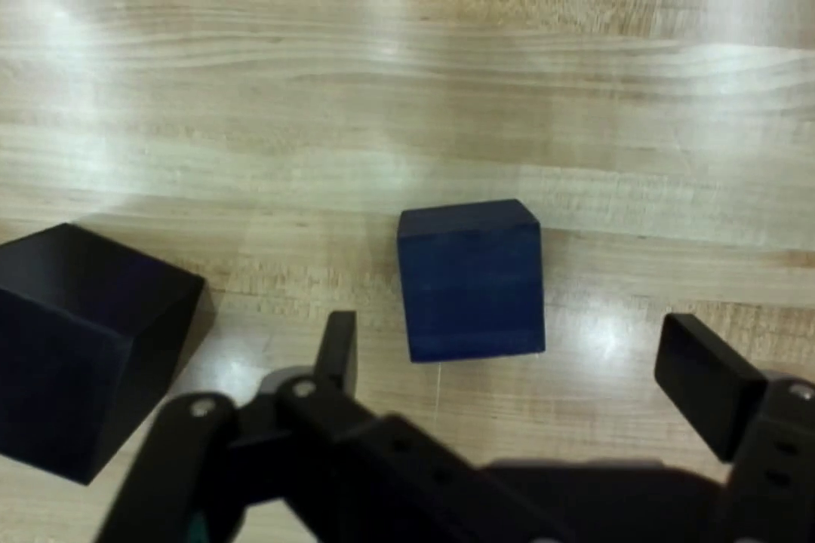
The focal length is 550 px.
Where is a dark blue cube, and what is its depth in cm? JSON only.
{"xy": [472, 291], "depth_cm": 19.8}
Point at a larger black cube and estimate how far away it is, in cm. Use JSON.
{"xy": [36, 363], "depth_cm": 19.2}
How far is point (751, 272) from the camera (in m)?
0.24
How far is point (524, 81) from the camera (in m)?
0.23
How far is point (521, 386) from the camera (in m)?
0.26
